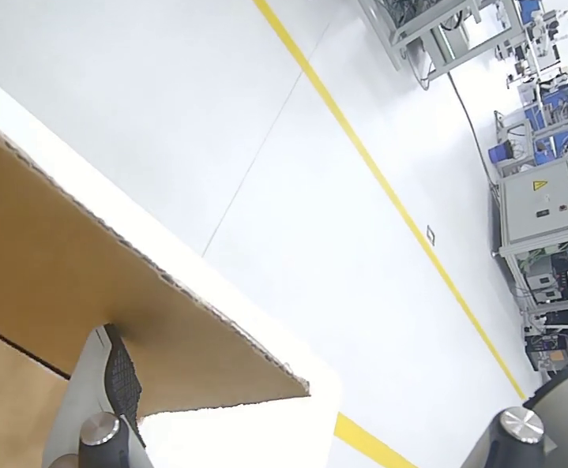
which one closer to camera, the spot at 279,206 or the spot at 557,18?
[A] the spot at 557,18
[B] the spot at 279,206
B
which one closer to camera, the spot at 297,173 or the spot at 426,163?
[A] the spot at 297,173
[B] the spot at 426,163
A
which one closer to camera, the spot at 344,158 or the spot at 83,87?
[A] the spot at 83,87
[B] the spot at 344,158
A
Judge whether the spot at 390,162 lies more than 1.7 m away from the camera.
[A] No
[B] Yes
B
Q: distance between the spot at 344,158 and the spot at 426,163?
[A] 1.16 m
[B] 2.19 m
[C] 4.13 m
A
